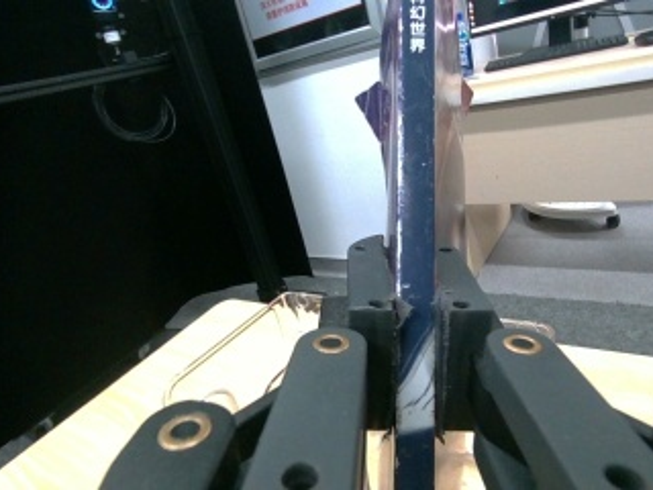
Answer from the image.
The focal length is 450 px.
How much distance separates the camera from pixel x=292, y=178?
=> 202 centimetres
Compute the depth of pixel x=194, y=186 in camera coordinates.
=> 175 centimetres
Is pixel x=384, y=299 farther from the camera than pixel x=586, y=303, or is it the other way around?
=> Pixel x=586, y=303
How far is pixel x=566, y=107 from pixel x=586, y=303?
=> 64 centimetres
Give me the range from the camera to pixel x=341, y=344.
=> 7 centimetres
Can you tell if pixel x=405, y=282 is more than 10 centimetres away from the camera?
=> No
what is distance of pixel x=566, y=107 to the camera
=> 128 centimetres
